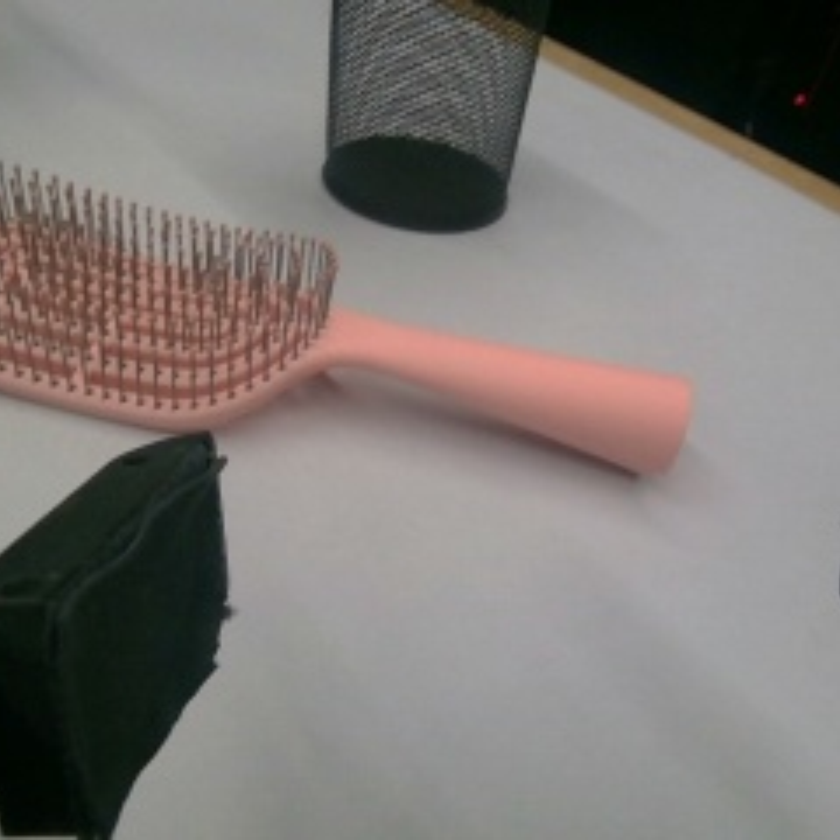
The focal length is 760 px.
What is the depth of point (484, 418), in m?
0.231
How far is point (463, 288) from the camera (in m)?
0.283
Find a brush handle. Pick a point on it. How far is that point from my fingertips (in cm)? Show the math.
Where the fingertips would meet: pixel (527, 464), depth ≈ 11.2 cm
Brush handle: pixel (610, 411), depth ≈ 20.7 cm
Forward = object depth − fingertip depth = 20.7 − 11.2 = 9.5 cm
Right of the fingertips ≈ 3.0 cm
Down from the fingertips ≈ -0.9 cm
Distance = √(forward² + right² + down²) = √(9.5² + 3.0² + (-0.9)²) = 10.0 cm
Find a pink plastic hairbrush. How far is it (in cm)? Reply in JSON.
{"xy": [141, 316], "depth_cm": 21.6}
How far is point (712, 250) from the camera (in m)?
0.343
